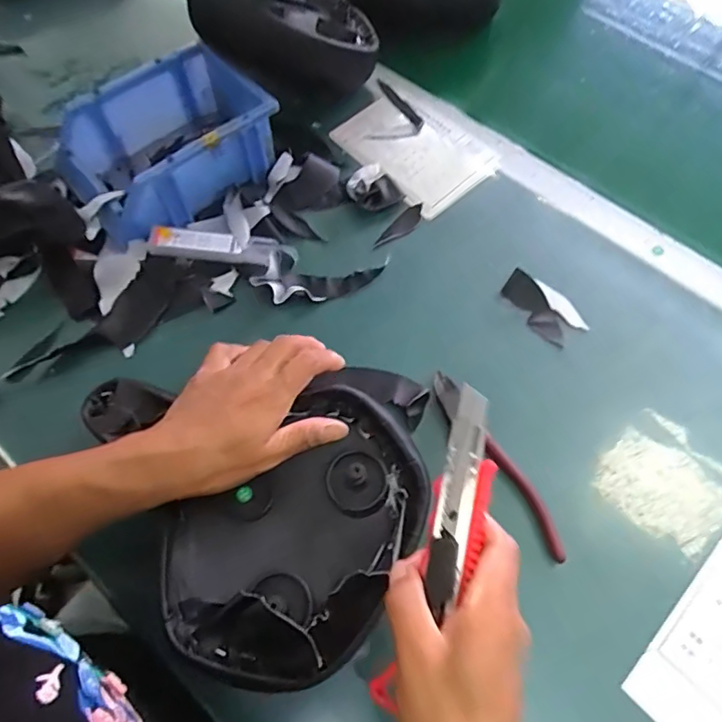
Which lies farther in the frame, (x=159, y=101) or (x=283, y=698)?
(x=159, y=101)

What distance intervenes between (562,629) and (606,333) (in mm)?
239

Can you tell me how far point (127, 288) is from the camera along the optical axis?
17.95 inches

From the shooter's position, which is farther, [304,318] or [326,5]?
[326,5]

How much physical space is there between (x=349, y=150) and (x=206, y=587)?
437 millimetres

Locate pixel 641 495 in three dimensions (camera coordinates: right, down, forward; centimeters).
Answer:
(21.4, 10.3, 40.2)

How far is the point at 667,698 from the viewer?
343 mm

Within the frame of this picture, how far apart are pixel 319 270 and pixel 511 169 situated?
0.23 m

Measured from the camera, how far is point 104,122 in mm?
493

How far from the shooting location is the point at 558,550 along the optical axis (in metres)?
0.37

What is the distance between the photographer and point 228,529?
33.7cm

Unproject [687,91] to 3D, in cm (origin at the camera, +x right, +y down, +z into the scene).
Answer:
(37.4, -30.9, 60.3)

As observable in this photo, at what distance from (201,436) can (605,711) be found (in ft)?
1.07

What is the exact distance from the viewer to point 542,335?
0.46m

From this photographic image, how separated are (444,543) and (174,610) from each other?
16.0cm

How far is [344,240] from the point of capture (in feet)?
1.64

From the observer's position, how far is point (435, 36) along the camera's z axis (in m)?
0.70

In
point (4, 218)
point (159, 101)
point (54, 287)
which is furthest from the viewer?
point (159, 101)

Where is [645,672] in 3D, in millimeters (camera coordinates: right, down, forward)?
(189, 207, 349)

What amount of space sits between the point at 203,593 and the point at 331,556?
0.263 ft

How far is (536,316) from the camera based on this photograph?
462 mm

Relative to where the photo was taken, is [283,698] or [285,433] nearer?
[285,433]

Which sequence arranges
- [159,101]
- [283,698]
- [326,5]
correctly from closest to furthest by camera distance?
[283,698]
[159,101]
[326,5]
